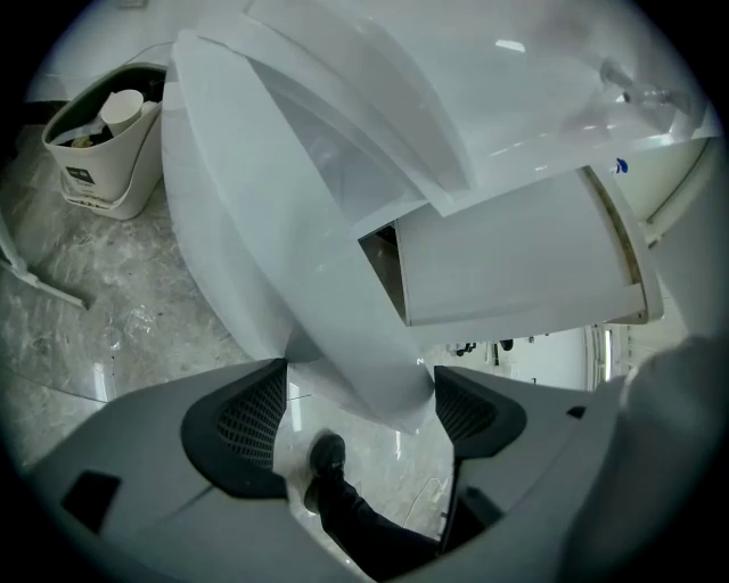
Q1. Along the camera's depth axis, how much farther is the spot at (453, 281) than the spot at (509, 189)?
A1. 10.0 inches

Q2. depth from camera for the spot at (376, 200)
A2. 10.2 inches

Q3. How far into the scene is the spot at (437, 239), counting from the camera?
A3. 17.6 inches

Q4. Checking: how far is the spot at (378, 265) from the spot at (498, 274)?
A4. 19.5 inches

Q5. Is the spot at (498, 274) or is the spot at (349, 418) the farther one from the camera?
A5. The spot at (349, 418)

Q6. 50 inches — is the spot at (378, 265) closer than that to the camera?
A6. Yes

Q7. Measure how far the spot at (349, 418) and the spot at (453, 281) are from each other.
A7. 20.6 inches

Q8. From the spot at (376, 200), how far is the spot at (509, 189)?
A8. 7.4 inches

